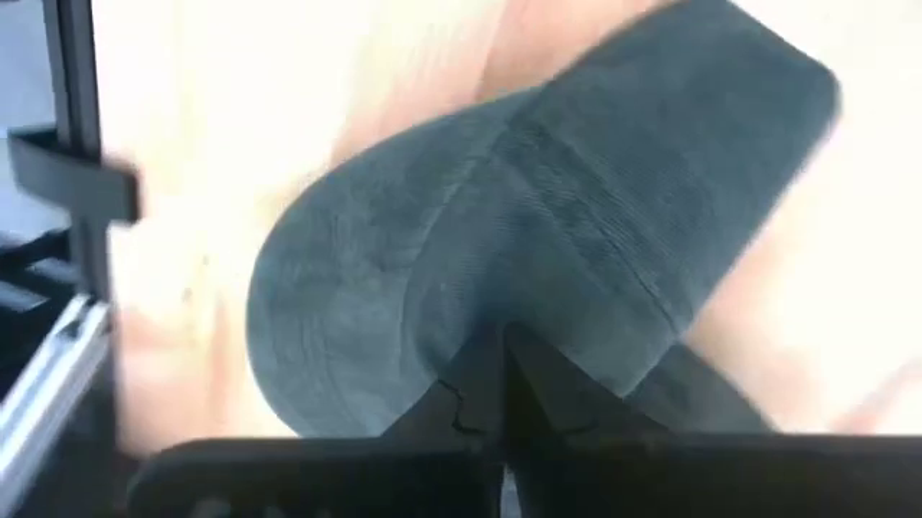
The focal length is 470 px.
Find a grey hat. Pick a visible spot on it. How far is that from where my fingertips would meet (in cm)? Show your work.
Where the fingertips would meet: pixel (506, 341), depth ≈ 10.9 cm
Grey hat: pixel (558, 210), depth ≈ 13.1 cm
Forward = object depth − fingertip depth = 13.1 − 10.9 = 2.2 cm
Right of the fingertips ≈ 1.7 cm
Down from the fingertips ≈ -3.3 cm
Distance = √(forward² + right² + down²) = √(2.2² + 1.7² + (-3.3)²) = 4.3 cm
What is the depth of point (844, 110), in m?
0.14
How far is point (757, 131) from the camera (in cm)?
13.0
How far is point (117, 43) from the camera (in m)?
0.18
